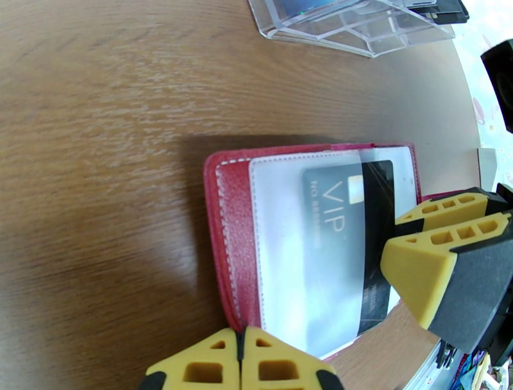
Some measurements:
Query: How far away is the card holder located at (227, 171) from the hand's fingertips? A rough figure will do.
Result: 6 cm.
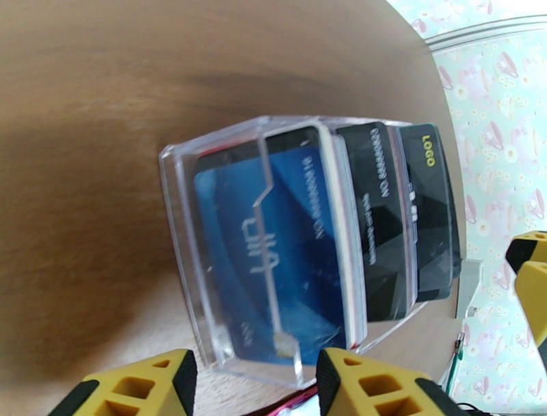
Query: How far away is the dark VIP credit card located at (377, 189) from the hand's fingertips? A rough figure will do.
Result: 7 cm.
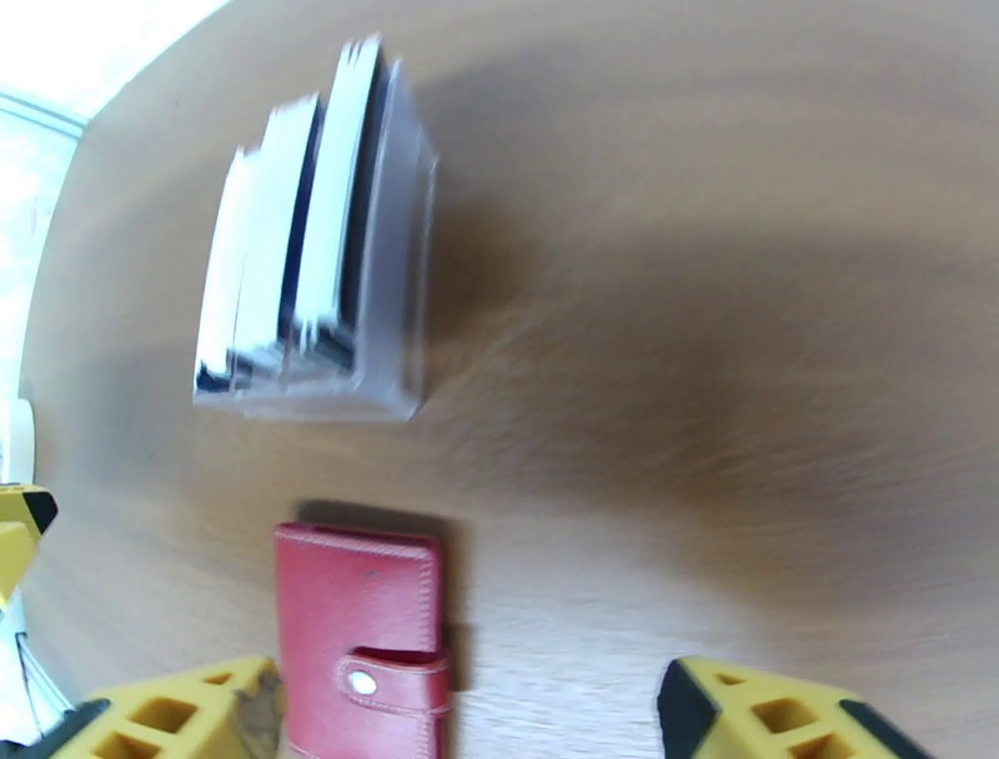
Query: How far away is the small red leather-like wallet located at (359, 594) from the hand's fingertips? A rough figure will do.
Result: 11 cm.
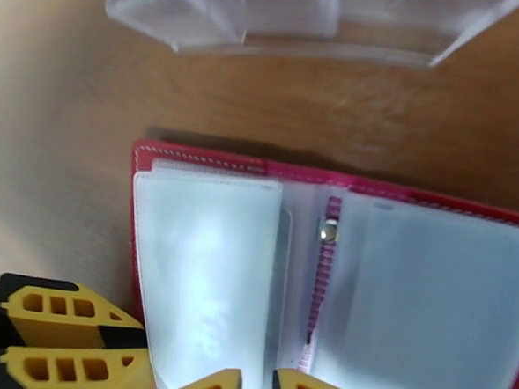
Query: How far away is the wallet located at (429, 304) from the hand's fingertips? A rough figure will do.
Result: 4 cm.
